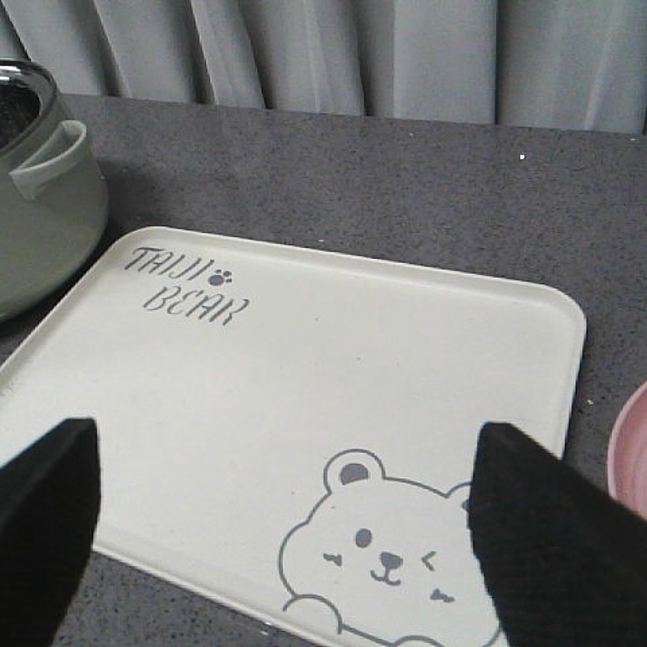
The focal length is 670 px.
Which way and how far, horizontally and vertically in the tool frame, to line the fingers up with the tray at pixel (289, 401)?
right: 0.2 centimetres, down: 14.5 centimetres
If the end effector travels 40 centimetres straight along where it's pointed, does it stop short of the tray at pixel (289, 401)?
no
